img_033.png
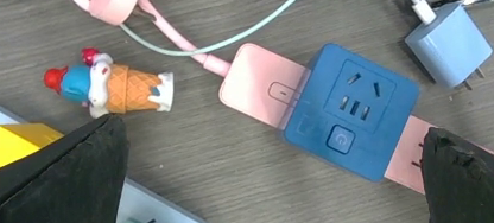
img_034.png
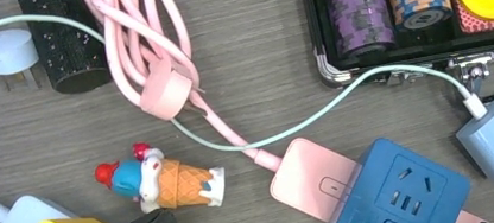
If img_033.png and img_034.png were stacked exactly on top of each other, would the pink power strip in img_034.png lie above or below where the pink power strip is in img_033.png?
below

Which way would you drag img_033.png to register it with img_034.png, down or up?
down

